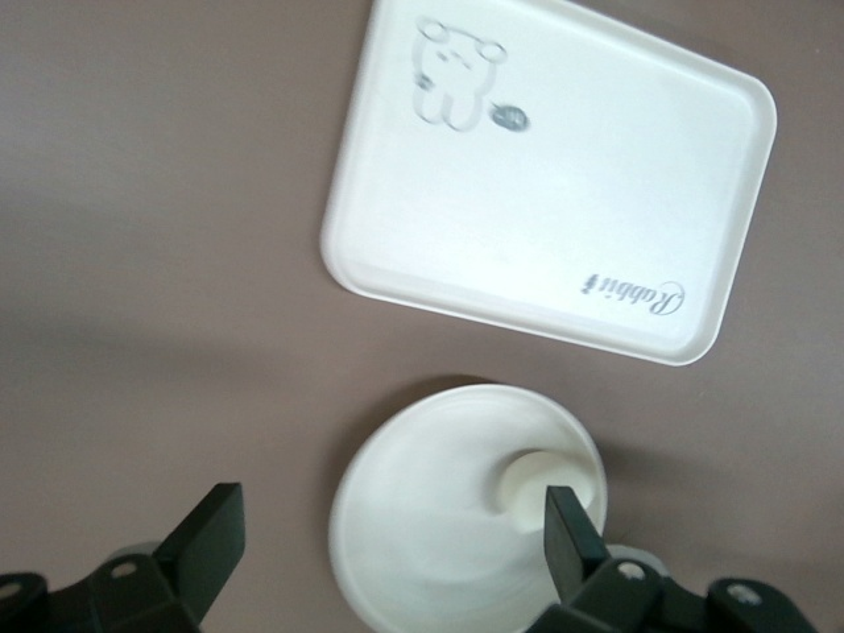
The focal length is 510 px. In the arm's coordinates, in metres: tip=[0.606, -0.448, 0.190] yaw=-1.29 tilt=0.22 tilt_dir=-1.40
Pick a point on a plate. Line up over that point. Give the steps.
Plate: at (435, 528)
Where the gripper would land: (349, 384)
Offset right in the image ≈ 0.058 m
Offset up in the image ≈ -0.109 m
Image right, in the arm's axes = (cos(yaw), sin(yaw)) = (cos(-1.29), sin(-1.29)) = (0.277, -0.961)
Image up, in the arm's axes = (-sin(yaw), cos(yaw)) = (0.961, 0.277)
Move = offset right × image right + offset up × image up = 0.058 × (0.277, -0.961) + (-0.109) × (0.961, 0.277) = (-0.089, -0.086) m
Target = tip + move = (0.606, -0.448) + (-0.089, -0.086) = (0.517, -0.534) m
Length of the move = √((-0.089)² + (-0.086)²) = 0.124 m
Already lined up (within 0.02 m)? 0.124 ≥ 0.02, so no
